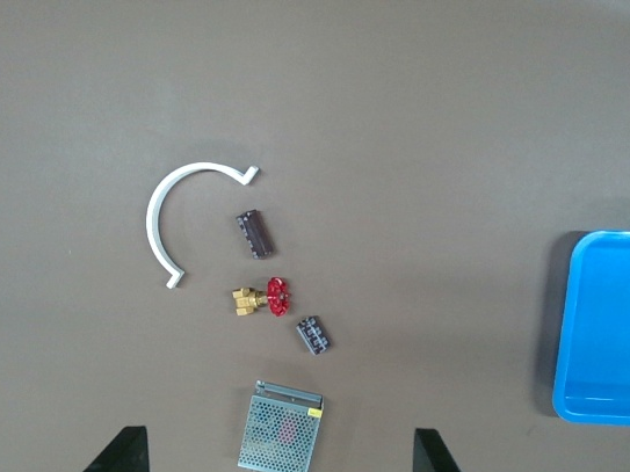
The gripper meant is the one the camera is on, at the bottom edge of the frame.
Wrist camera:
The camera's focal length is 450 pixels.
Q: You're looking through the wrist camera. How would you move to aim straight at the red valve at 277,295? Report lengths in m. A rough figure will do.
A: 0.03 meters left, 0.01 meters up.
Q: What's the remaining forward stroke to the red valve at 277,295? Report lengths in m. A rough figure will do.
A: 0.42 meters.
